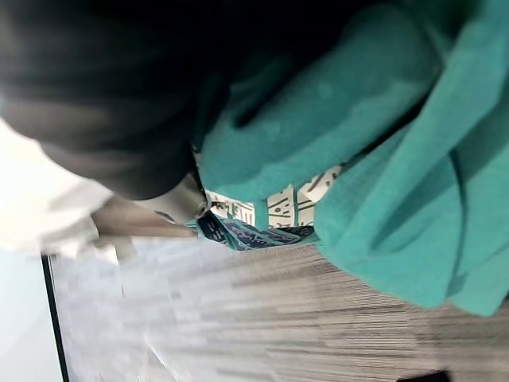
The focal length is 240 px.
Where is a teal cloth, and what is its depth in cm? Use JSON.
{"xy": [412, 220], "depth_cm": 6.4}
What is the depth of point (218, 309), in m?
0.86
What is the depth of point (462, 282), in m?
0.10
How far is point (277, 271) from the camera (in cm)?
71.4
